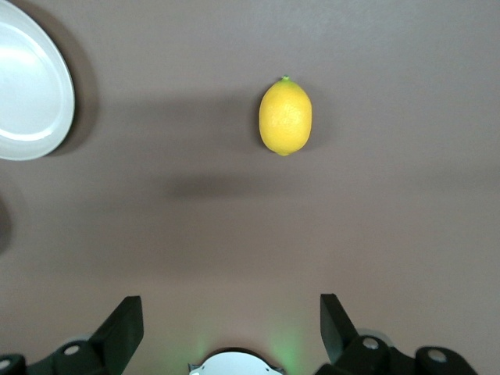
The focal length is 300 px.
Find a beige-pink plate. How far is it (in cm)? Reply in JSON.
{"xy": [31, 87], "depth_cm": 39.1}
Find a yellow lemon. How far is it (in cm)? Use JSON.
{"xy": [285, 117], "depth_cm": 33.8}
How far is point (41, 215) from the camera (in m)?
0.48
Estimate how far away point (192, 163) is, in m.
0.43
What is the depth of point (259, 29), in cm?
35.8
